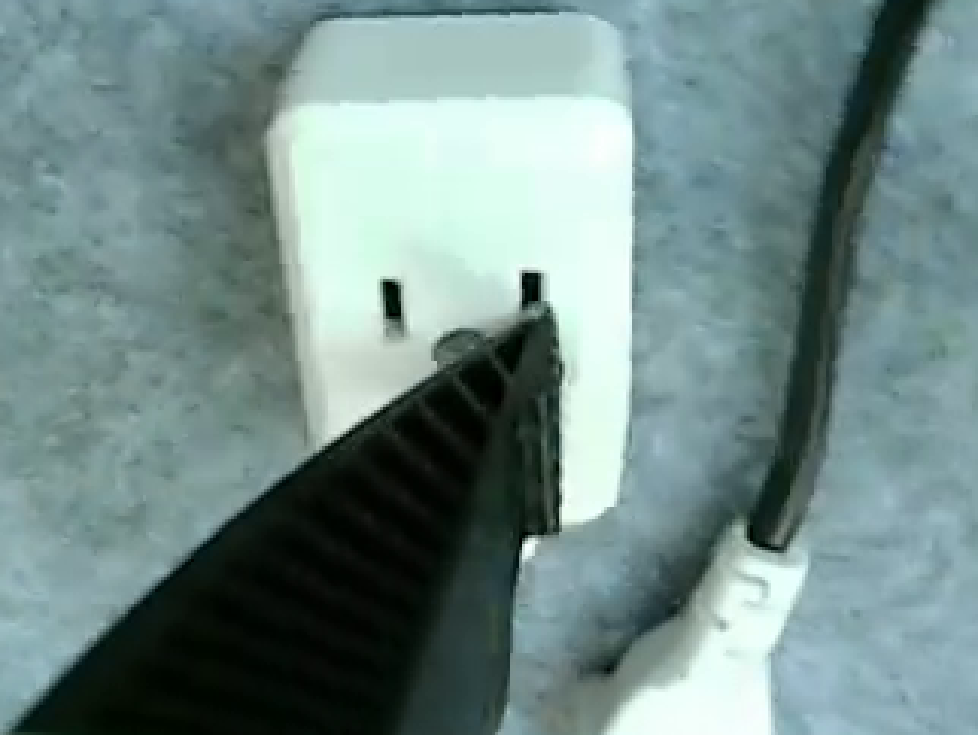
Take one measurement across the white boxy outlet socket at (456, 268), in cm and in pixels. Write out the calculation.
Physical span ≈ 3.2 cm
Opposite edges: (283, 268), (630, 268)
Span in pixels = 630 - 283 = 347 px
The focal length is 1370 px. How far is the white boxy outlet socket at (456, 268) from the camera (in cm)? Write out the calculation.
Depth = focal length × physical span / span in pixels = 1370 × 3.2 / 347 = 12.6 cm
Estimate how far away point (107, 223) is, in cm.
14.1
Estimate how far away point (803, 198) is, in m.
0.133
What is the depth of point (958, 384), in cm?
14.3
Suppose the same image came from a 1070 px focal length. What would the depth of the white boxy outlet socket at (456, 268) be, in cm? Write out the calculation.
Depth = focal length × physical span / span in pixels = 1070 × 3.2 / 347 = 9.9 cm
